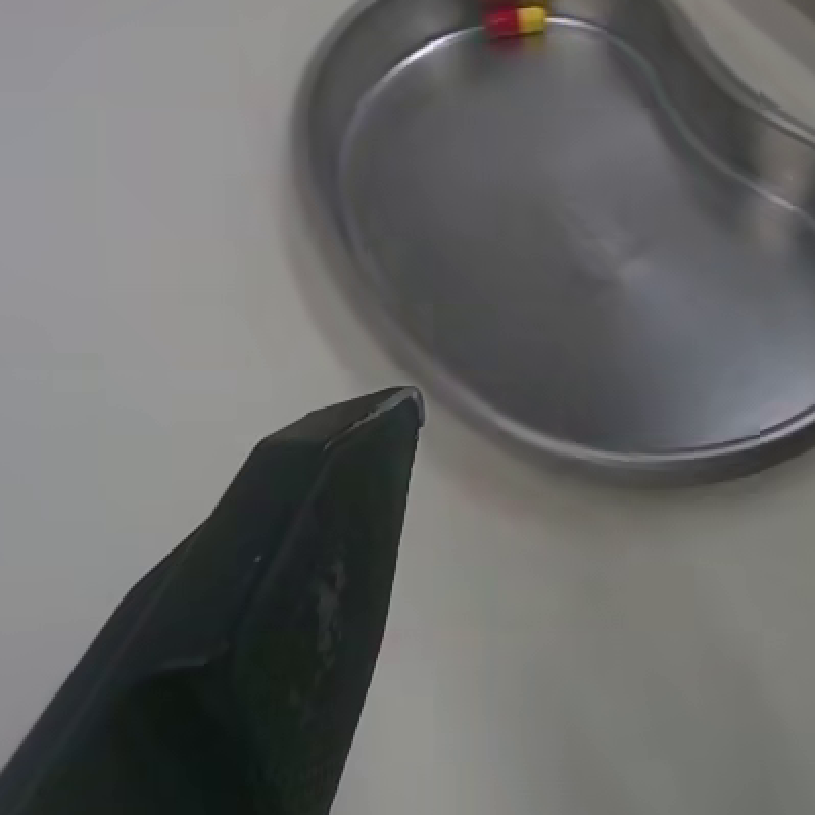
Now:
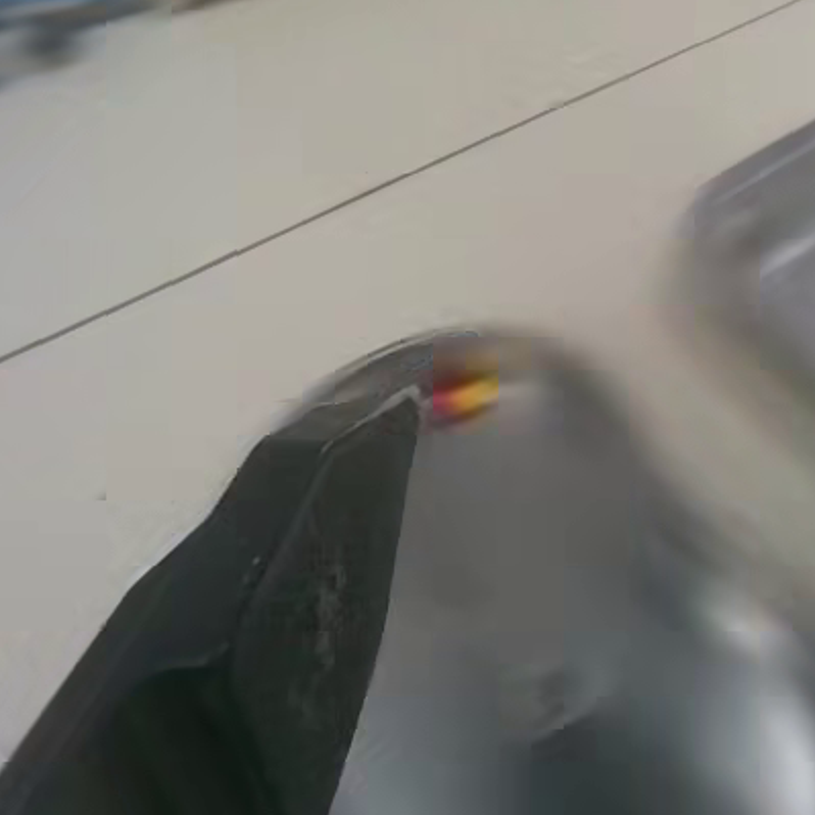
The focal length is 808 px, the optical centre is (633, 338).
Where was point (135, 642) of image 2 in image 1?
on the gripper
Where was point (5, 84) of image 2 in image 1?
out of view
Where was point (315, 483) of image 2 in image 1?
on the gripper
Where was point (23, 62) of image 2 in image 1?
out of view
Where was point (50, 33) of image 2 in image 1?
out of view
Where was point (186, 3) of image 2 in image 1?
out of view
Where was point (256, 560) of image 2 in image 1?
on the gripper
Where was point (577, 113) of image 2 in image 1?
out of view
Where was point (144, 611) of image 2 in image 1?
on the gripper
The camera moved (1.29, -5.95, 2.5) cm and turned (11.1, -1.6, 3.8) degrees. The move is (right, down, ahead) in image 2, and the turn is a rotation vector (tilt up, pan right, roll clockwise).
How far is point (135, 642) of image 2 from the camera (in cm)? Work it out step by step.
Same point in image 1: it moves with the camera, so can't triangulate
Depth ≈ 5.6 cm
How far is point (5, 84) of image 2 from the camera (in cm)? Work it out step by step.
Same point in image 1: out of view, so can't triangulate
Depth ≈ 39.9 cm
